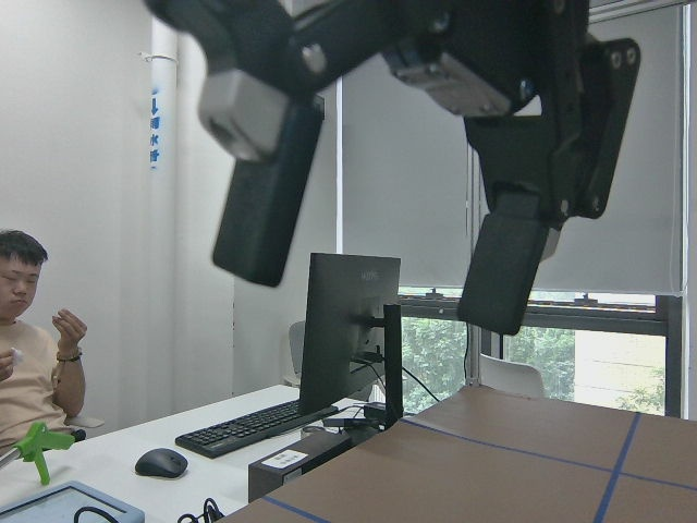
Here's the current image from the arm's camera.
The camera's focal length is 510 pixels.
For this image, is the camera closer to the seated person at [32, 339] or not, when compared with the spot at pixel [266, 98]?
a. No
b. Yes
a
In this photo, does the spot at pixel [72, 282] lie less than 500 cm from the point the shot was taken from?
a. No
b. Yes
b
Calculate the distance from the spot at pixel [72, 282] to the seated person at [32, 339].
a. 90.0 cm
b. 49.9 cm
a
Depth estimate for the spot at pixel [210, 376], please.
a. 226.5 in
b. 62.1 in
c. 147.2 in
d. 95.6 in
d
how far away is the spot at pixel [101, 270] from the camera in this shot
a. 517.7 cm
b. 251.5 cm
b
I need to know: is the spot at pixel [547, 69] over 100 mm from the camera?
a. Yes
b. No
a
